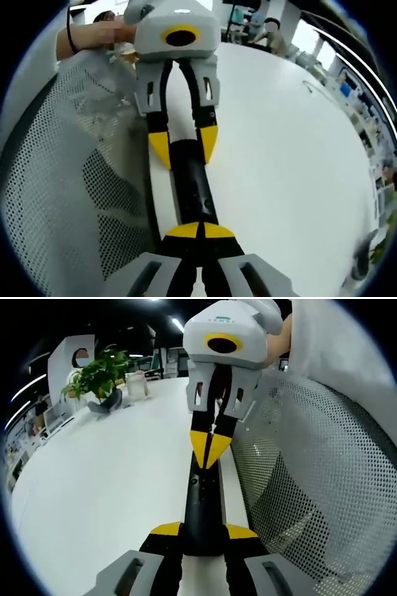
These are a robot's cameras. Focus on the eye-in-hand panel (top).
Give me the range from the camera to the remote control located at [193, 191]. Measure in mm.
136 millimetres
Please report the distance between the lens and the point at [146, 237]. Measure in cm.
14 centimetres
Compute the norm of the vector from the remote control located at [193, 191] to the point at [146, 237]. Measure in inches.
4 inches
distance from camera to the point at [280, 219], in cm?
14 centimetres
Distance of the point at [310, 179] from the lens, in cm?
17 centimetres
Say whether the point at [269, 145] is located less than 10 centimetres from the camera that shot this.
no
